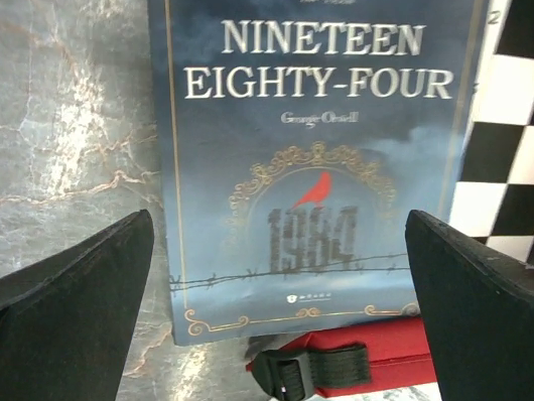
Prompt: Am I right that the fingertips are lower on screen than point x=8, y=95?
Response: Yes.

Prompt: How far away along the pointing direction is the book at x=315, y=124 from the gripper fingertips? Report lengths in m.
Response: 0.062 m ahead.

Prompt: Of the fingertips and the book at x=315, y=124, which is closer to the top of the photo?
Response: The book at x=315, y=124 is nearer the top of the photo than the fingertips.

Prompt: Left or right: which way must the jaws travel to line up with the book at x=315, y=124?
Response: Right.

